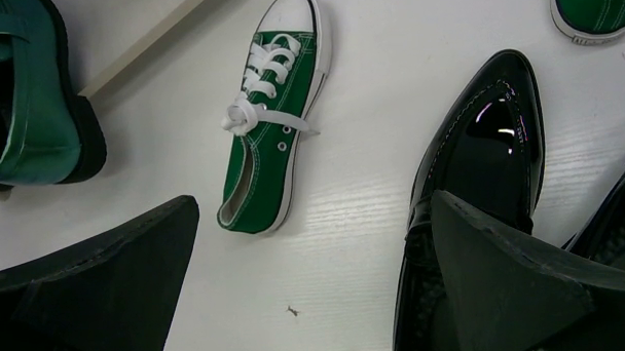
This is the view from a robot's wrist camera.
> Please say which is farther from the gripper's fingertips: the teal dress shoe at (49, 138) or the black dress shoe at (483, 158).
teal dress shoe
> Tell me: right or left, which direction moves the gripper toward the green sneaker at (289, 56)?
left
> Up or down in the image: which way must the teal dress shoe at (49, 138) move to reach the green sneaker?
up
